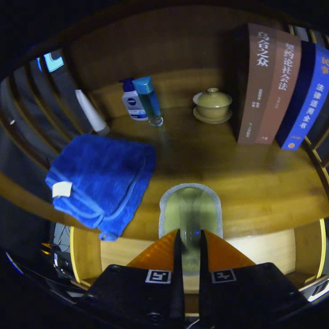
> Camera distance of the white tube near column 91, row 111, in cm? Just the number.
31.1
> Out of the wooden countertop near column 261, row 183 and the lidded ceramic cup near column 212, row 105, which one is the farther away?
lidded ceramic cup
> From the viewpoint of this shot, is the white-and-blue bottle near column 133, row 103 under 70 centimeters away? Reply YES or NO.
YES
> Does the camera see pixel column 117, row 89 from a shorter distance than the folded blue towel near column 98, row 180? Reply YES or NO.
NO
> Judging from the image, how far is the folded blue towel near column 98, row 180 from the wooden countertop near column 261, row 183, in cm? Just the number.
25.8
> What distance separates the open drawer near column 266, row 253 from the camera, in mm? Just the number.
207
